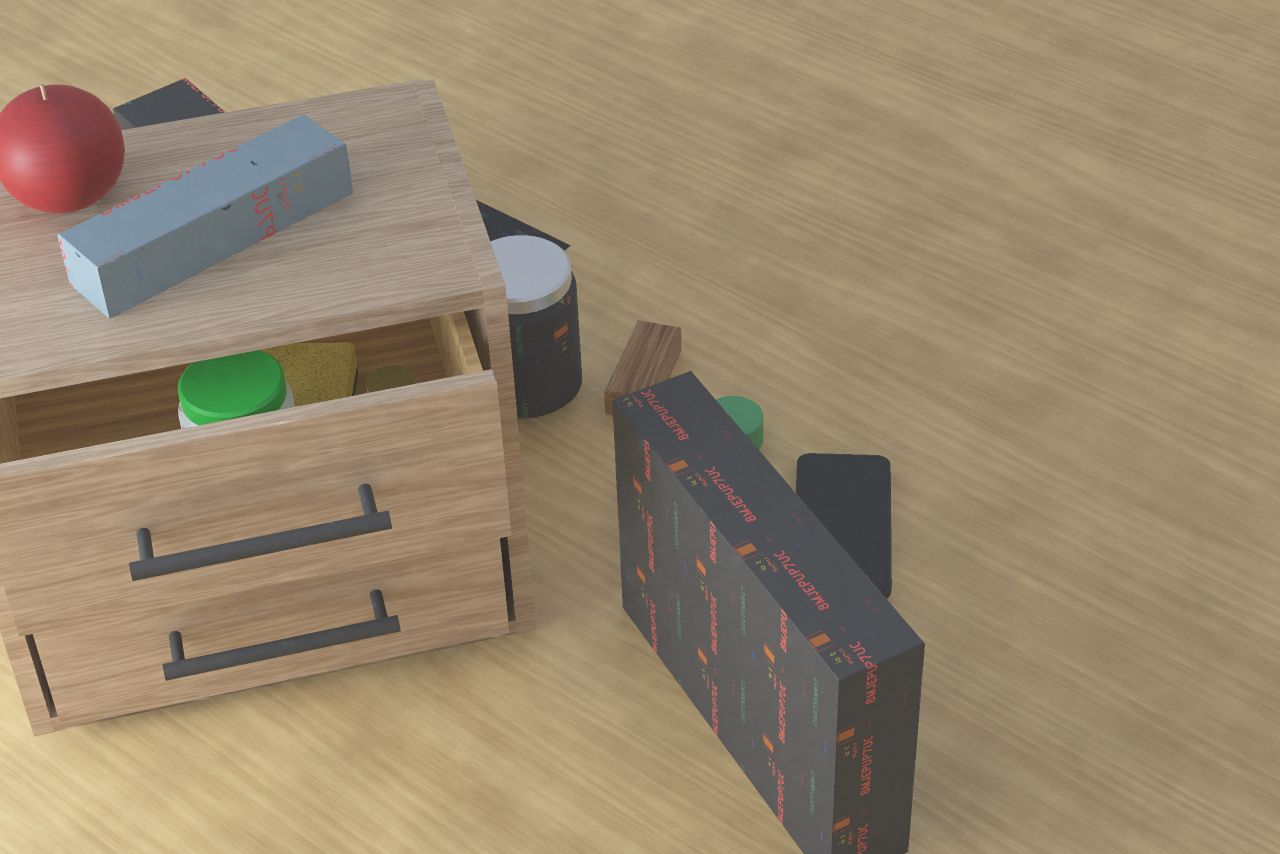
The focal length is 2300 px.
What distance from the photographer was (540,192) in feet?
6.385

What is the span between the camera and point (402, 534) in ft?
4.580

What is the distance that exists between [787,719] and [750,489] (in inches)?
5.51

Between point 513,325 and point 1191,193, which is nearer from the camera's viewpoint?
point 513,325

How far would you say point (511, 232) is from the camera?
73.64 inches

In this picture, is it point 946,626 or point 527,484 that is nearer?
point 946,626

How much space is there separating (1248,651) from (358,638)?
59.3cm

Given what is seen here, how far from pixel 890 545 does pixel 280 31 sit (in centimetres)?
86.0

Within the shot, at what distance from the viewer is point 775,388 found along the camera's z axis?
69.07 inches

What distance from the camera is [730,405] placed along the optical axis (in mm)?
1704

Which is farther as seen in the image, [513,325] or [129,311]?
[513,325]

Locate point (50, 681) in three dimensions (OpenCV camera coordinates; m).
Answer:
(-0.378, 0.163, 1.476)

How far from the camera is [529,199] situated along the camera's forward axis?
1.939 m

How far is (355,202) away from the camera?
143.9 centimetres

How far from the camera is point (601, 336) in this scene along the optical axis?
180.5 centimetres

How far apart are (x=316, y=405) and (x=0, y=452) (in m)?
0.203

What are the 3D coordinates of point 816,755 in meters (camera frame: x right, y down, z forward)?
(0.104, 0.193, 1.353)
